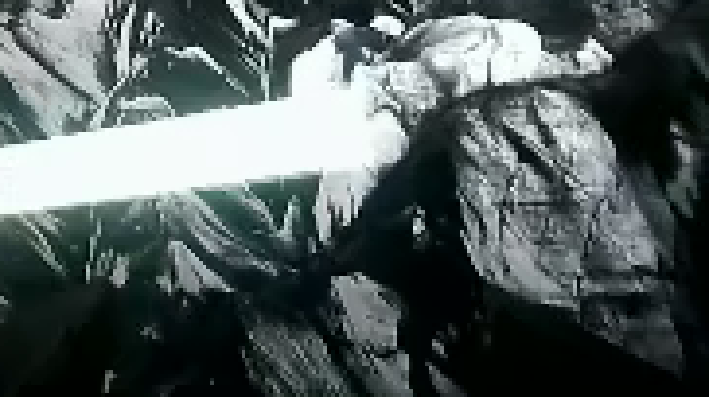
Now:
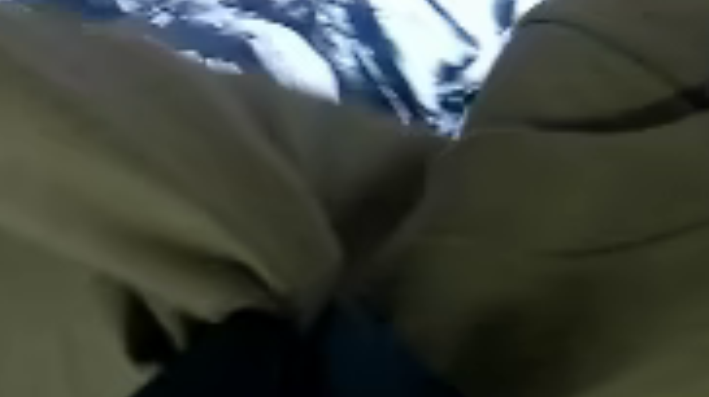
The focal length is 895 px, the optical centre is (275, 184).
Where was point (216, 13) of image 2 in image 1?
out of view
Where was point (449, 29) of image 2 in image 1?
[71, 91]
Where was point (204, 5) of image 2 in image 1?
out of view
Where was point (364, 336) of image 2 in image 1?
on the gripper
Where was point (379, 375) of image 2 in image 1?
on the gripper
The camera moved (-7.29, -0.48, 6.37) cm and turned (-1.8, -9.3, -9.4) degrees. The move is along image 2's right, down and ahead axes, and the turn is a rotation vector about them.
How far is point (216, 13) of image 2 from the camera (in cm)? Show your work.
Same point in image 1: out of view, so can't triangulate
Depth by eye ≈ 33.9 cm
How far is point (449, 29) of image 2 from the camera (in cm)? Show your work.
Same point in image 1: (71, 91)
Lens distortion: small
With the camera's turn undone = (71, 91) rotated by (1.8, 9.3, 9.4) degrees = (238, 45)
Disparity in x = 238 - 449 = -211 px
Pixels from centre = 238 - 275 = -37 px
Depth = (focal length · move right - pixels from centre · move ahead) / disparity = (895 · (-7.29) - (-37) · 6.37) / (-211) = (-6524.55 - (-235.69)) / (-211) = -6288.86 / (-211) = 29.8 cm
